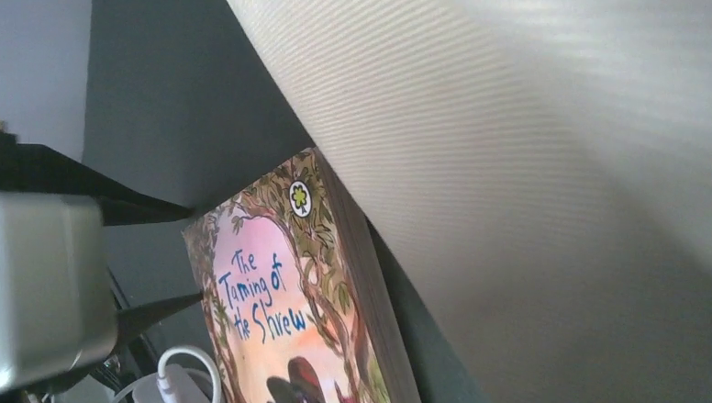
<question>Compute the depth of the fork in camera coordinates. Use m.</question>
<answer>Not in view</answer>
<question>Is the spot at pixel x=65, y=147 more than 0.2 m from where the picture was taken?</question>
<answer>Yes</answer>
<question>Is a white charger in the frame?</question>
<answer>Yes</answer>
<question>Point to a paperback book, then give the depth in m.</question>
<answer>x=276, y=301, 0.171 m</answer>
<question>From this vantage point, how far off is the spot at pixel x=110, y=373? Use m.</question>
<answer>0.326 m</answer>
